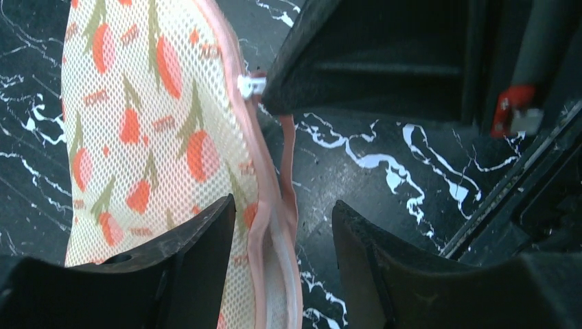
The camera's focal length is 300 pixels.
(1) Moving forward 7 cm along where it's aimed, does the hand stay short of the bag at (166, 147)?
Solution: No
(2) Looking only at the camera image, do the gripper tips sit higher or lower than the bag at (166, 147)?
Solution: Lower
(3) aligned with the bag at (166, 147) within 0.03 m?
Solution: No
